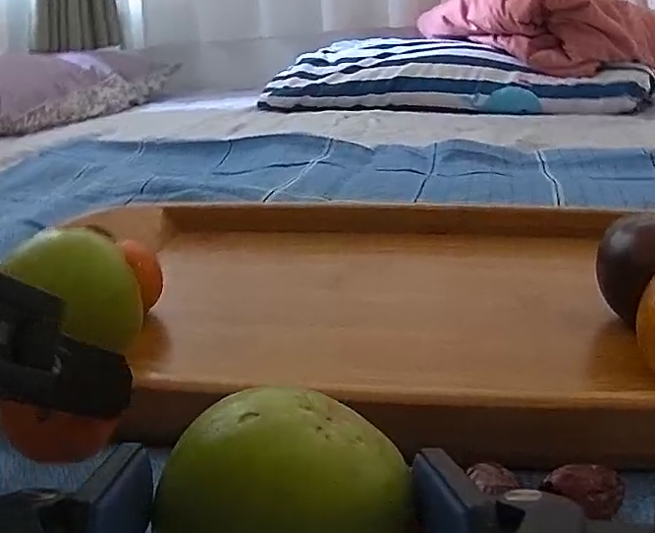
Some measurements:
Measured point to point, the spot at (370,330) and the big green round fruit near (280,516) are twenty centimetres apart.
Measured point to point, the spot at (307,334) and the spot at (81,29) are one hundred sixty-four centimetres apart.
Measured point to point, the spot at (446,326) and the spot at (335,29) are one hundred fifty-six centimetres apart.
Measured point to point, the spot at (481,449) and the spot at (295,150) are fifty-four centimetres apart.
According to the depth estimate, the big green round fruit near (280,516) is eleven centimetres from the camera.
